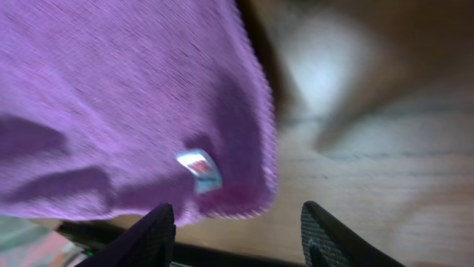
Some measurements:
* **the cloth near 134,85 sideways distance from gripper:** Left 4.6 cm.
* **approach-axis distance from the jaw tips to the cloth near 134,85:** 3.8 cm.
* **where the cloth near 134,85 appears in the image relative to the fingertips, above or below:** Above.
